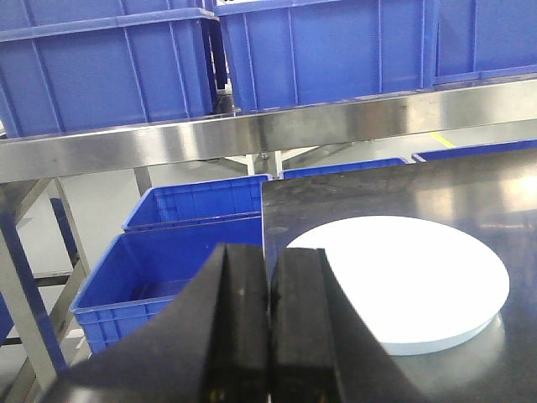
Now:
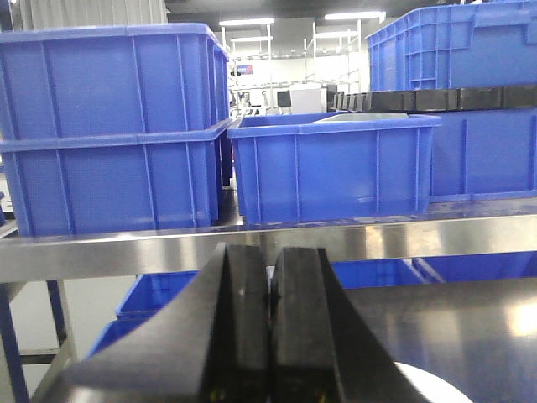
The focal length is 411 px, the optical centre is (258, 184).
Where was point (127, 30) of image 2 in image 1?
out of view
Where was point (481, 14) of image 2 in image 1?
out of view
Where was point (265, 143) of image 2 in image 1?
[256, 20]
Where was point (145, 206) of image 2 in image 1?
[133, 99]
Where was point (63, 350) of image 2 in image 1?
[76, 270]
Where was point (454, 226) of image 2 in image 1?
[461, 96]
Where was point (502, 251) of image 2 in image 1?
[511, 120]
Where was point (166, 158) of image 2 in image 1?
[150, 42]
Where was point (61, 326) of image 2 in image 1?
[73, 250]
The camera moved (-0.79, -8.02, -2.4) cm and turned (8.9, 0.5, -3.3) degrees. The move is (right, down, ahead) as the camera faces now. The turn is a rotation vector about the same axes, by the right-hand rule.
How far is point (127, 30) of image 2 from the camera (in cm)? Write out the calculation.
Same point in image 1: out of view, so can't triangulate
Estimated depth: about 60.4 cm
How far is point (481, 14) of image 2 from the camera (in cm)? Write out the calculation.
Same point in image 1: out of view, so can't triangulate
Estimated depth: about 74.9 cm
